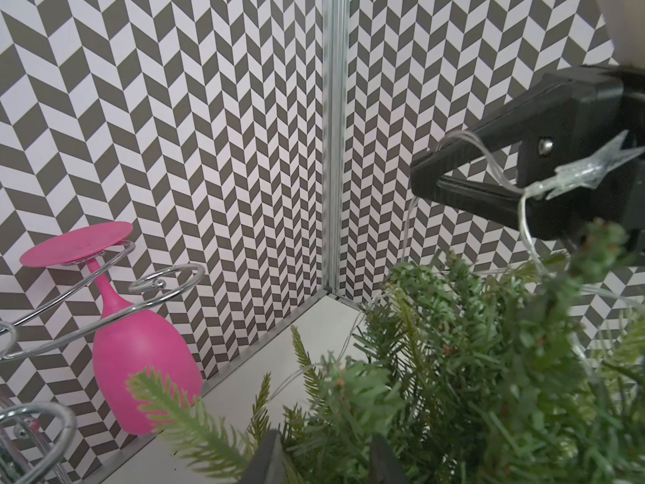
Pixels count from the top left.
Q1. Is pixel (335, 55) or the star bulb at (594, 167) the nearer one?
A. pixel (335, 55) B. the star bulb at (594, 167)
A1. B. the star bulb at (594, 167)

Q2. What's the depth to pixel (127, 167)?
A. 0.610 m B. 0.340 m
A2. B. 0.340 m

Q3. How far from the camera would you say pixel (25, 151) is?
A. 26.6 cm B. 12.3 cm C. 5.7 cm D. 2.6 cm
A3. A. 26.6 cm

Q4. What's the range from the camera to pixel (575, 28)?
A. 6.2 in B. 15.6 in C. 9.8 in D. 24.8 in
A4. B. 15.6 in

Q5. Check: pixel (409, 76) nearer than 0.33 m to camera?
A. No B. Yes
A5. A. No

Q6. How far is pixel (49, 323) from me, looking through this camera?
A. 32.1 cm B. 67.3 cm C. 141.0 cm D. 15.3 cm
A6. A. 32.1 cm

